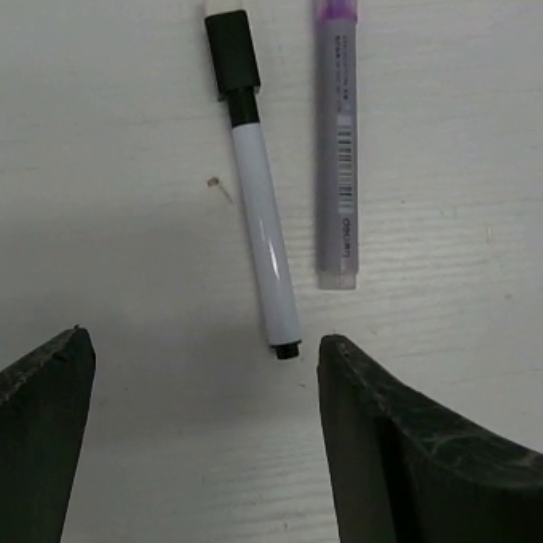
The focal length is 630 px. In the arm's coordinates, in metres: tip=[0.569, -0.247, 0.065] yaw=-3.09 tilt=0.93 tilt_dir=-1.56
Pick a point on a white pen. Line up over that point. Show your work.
White pen: at (227, 24)
Going straight down, the gripper lands at: (200, 337)
Error right in the picture ≈ 0.008 m
Error up in the picture ≈ 0.092 m
Picture right, in the arm's axes = (cos(yaw), sin(yaw)) = (cos(-3.09), sin(-3.09)) = (-0.999, -0.052)
Picture up, in the arm's axes = (-sin(yaw), cos(yaw)) = (0.052, -0.999)
Move = error right × picture right + error up × picture up = 0.008 × (-0.999, -0.052) + 0.092 × (0.052, -0.999) = (-0.003, -0.092) m
Target = tip + move = (0.569, -0.247) + (-0.003, -0.092) = (0.566, -0.339) m
Length of the move = √((-0.003)² + (-0.092)²) = 0.092 m
Lined up to begin with (within 0.02 m)? 0.092 ≥ 0.02, so no
